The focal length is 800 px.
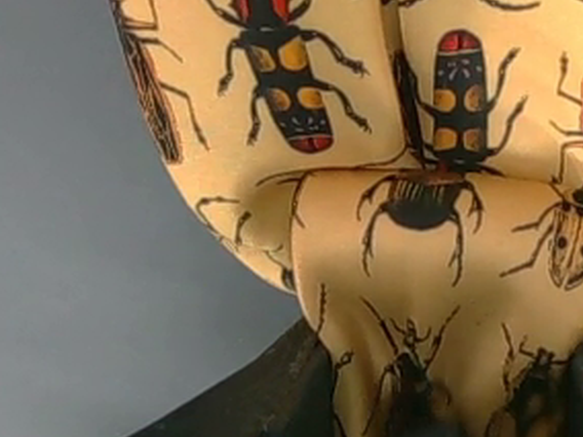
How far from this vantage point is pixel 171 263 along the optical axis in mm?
149

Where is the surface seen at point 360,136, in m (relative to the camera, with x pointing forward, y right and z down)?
(0.109, 0.009, -0.011)

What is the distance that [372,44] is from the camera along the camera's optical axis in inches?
3.91

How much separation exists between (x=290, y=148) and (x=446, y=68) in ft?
0.082

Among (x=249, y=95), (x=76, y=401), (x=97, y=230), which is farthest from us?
(x=76, y=401)

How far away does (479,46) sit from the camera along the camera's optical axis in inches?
3.86

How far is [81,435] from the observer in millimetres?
194

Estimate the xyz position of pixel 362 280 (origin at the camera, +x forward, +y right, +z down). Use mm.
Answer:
(113, 10, 9)

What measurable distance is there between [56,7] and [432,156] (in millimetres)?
55

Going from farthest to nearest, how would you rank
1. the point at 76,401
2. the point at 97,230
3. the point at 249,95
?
the point at 76,401 → the point at 97,230 → the point at 249,95

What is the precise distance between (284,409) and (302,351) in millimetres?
21

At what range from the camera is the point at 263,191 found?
121 mm

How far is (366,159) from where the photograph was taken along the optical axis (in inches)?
4.42

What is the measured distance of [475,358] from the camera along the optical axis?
0.114 meters

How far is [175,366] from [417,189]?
81 millimetres

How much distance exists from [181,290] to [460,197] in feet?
0.213

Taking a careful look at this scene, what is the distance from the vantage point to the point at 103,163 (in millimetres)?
135

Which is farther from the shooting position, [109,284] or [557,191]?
[109,284]

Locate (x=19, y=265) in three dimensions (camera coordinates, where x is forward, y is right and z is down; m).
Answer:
(0.155, -0.048, 0.008)

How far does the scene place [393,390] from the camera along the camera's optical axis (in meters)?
0.120

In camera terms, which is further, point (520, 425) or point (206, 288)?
point (206, 288)
